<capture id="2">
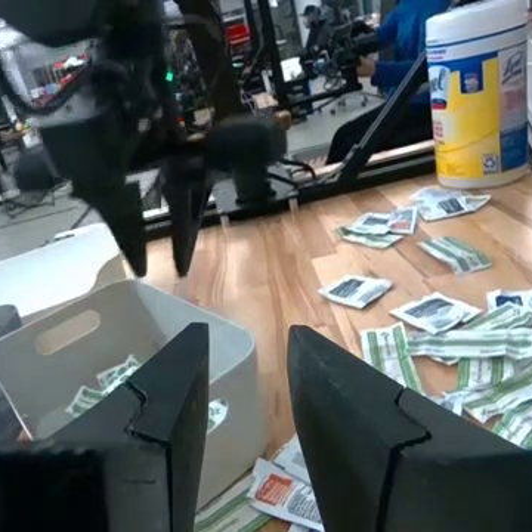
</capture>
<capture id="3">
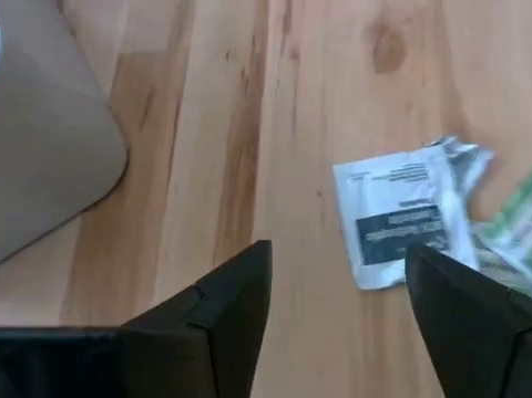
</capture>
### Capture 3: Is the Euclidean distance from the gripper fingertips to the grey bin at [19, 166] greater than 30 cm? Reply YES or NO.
NO

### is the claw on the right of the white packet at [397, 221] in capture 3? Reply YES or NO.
NO

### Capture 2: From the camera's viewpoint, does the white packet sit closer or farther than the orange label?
farther

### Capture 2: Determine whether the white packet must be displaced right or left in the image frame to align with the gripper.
left

